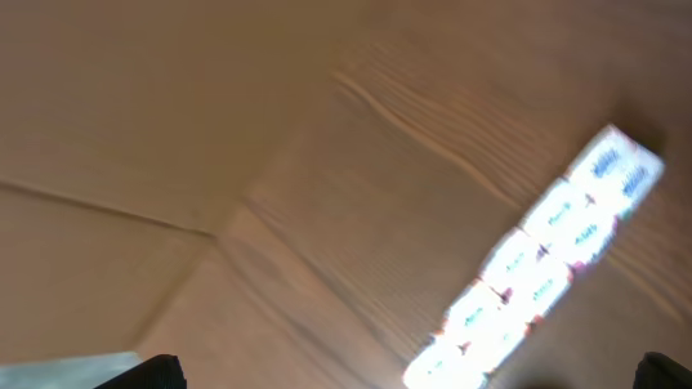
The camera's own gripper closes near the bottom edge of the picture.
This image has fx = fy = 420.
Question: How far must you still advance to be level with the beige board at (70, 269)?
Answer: About 0.288 meters, forward only.

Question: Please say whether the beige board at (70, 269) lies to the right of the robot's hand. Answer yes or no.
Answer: no

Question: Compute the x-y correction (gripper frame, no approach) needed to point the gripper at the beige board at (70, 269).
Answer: It's 0.307 meters to the left and 0.146 meters down.

